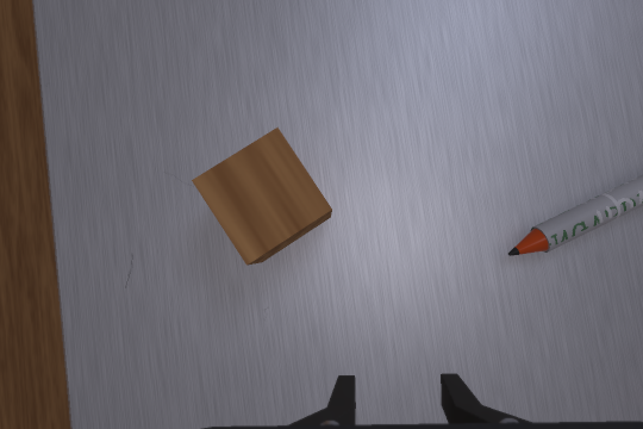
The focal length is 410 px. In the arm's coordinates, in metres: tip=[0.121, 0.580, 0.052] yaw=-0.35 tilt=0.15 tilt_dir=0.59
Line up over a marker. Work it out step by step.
Marker: at (623, 199)
Going straight down, the gripper lands at: (372, 341)
Offset right in the image ≈ 0.120 m
Offset up in the image ≈ 0.064 m
Image right, in the arm's axes = (cos(yaw), sin(yaw)) = (cos(-0.35), sin(-0.35)) = (0.939, -0.343)
Image up, in the arm's axes = (-sin(yaw), cos(yaw)) = (0.343, 0.939)
Move = offset right × image right + offset up × image up = 0.120 × (0.939, -0.343) + 0.064 × (0.343, 0.939) = (0.135, 0.019) m
New position = tip + move = (0.121, 0.580) + (0.135, 0.019) = (0.256, 0.599) m
Distance to move = √(0.135² + 0.019²) = 0.136 m
Lined up already (within 0.02 m)? 0.136 ≥ 0.02, so no
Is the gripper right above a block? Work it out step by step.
Block: at (263, 198)
Going straight down, the gripper lands at: (372, 341)
Offset right in the image ≈ -0.046 m
Offset up in the image ≈ 0.064 m
Image right, in the arm's axes = (cos(yaw), sin(yaw)) = (cos(-0.35), sin(-0.35)) = (0.939, -0.343)
Image up, in the arm's axes = (-sin(yaw), cos(yaw)) = (0.343, 0.939)
Move = offset right × image right + offset up × image up = -0.046 × (0.939, -0.343) + 0.064 × (0.343, 0.939) = (-0.021, 0.076) m
New position = tip + move = (0.121, 0.580) + (-0.021, 0.076) = (0.100, 0.656) m
Distance to move = √((-0.021)² + 0.076²) = 0.079 m
Lined up (within 0.02 m)? 0.079 ≥ 0.02, so no
